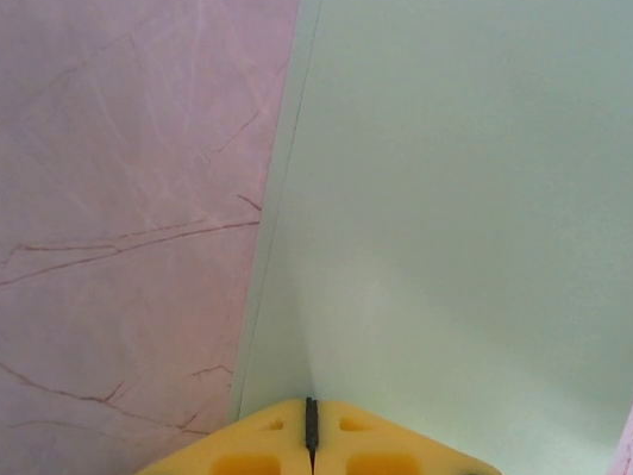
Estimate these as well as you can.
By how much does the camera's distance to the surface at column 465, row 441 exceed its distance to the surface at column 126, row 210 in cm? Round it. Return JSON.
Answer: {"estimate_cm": 5}
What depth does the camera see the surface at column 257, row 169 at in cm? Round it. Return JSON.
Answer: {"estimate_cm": 8}
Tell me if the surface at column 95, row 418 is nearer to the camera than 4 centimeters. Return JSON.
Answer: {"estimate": false}
